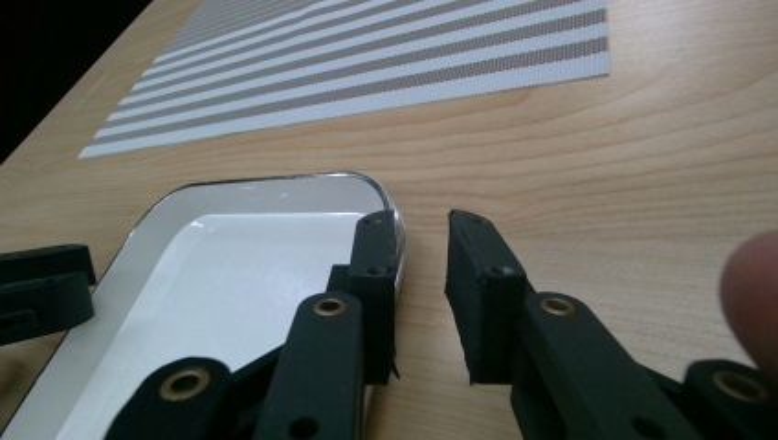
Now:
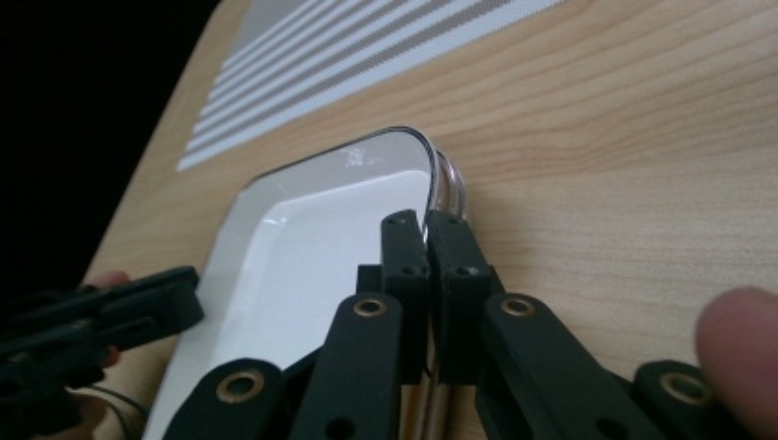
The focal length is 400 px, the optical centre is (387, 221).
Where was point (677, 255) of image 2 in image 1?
hidden
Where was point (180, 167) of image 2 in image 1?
[83, 155]
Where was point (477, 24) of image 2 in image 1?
[428, 90]
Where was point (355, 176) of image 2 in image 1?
[295, 203]
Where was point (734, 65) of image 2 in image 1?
[620, 174]
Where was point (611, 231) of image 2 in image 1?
hidden
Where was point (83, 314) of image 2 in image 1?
out of view
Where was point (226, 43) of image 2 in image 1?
[164, 37]
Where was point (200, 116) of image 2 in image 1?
[120, 105]
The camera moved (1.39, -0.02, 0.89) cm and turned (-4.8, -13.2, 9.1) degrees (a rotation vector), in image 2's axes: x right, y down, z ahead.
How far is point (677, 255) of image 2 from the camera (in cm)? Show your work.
Match in image 1: hidden, so can't triangulate
Depth by eye ~ 10.3 cm
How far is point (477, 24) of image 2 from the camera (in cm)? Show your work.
Match in image 1: (428, 90)
Lens distortion: small
With the camera's turn undone = (428, 90) rotated by (4.8, 13.2, -9.1) degrees = (501, 32)
Disparity in x = 501 - 477 = 24 px
Pixels from centre = 501 - 387 = 114 px
Depth = (focal length * move right - pixels from centre * move ahead) / disparity = (400 * 1.39 - 114 * 0.89) / 24 = (556 - 101.46) / 24 = 454.54 / 24 = 18.9 cm
